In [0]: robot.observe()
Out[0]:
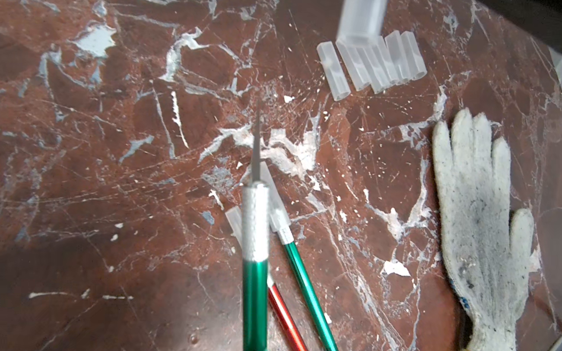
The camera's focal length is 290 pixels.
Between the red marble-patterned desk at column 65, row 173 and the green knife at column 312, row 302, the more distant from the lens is the green knife.
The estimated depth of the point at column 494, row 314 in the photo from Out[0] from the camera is 0.264 m.
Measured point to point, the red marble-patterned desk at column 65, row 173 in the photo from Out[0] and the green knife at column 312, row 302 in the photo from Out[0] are 0.153 m apart.
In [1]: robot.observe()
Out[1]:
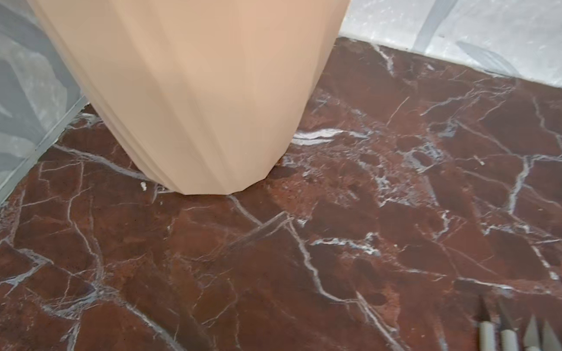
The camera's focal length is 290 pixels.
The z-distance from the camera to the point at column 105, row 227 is 0.214 m.
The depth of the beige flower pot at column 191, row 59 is 0.125 m.
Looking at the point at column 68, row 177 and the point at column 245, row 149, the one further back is the point at column 68, row 177.
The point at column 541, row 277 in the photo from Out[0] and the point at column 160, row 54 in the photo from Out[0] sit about 0.420 m from each other.
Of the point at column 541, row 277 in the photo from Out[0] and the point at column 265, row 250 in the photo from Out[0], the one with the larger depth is the point at column 541, row 277 in the photo from Out[0].
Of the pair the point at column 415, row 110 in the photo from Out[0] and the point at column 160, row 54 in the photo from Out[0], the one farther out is the point at column 415, row 110 in the photo from Out[0].
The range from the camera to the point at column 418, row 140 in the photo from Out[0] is 0.274 m.
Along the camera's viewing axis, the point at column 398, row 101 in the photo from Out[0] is 0.271 m out.
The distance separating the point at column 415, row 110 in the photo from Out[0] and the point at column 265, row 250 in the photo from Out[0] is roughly 0.251 m.
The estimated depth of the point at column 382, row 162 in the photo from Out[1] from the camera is 0.293 m.
